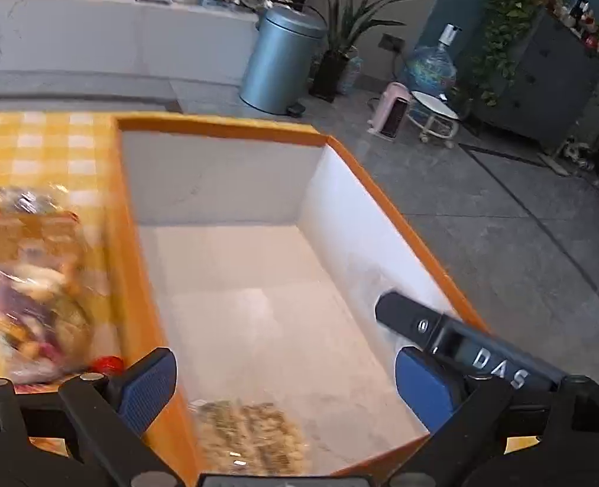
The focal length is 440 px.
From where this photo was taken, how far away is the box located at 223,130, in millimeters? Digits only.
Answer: 358
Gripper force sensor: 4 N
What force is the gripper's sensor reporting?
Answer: The gripper force sensor reads 4 N.
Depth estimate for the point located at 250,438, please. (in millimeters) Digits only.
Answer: 255
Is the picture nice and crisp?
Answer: No, it looks rather soft and blurry, especially around the food packets.
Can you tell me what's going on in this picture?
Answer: A gripper with blue pads is held over an open, orange-edged box with a packet of food inside, on a yellow checked tablecloth in a room with a grey tiled floor.
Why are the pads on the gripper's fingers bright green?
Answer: They're blue, not green.
